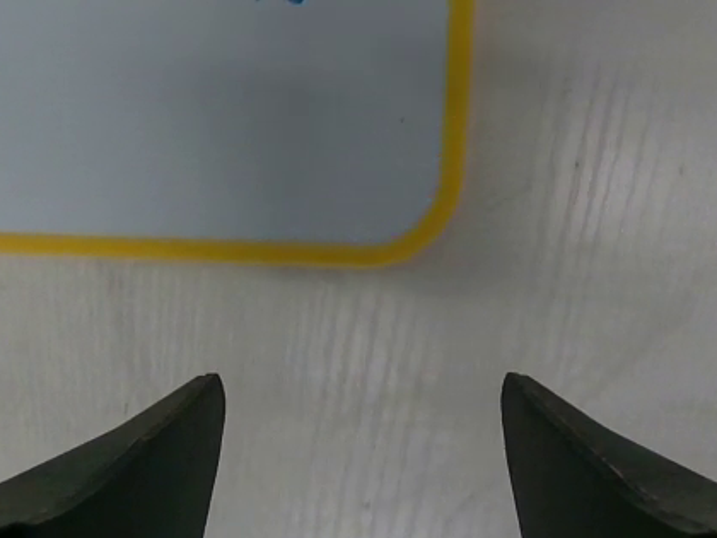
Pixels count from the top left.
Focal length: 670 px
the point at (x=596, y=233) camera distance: 0.177 metres.
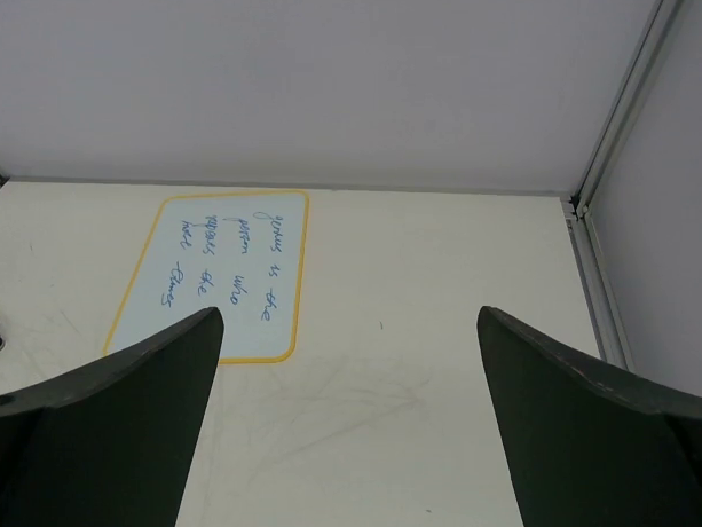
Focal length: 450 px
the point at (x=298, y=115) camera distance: 0.748 metres.
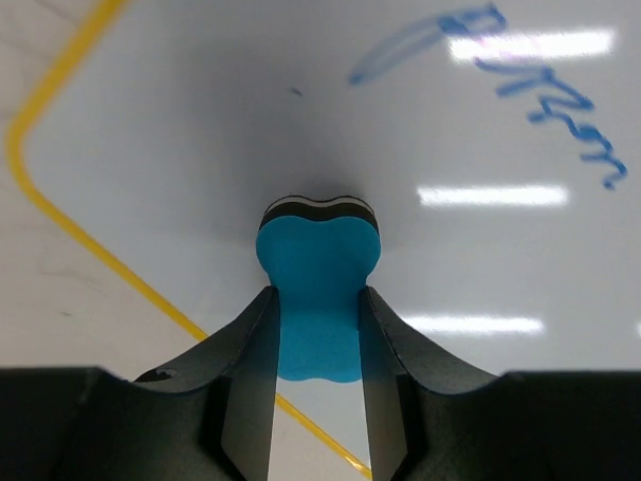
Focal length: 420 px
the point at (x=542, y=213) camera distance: 0.150 metres.
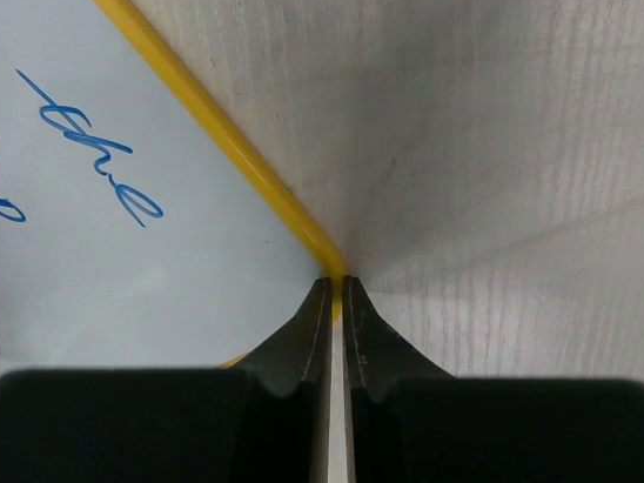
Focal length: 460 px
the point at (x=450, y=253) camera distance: 0.137 metres.
